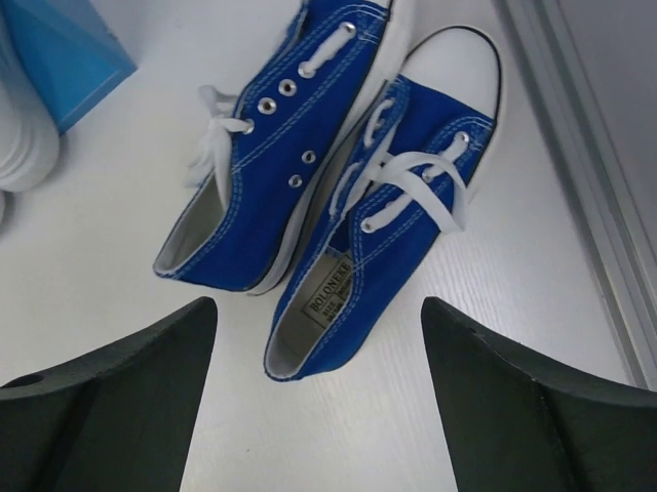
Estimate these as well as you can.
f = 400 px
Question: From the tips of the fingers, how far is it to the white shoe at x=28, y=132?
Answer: 28.9 cm

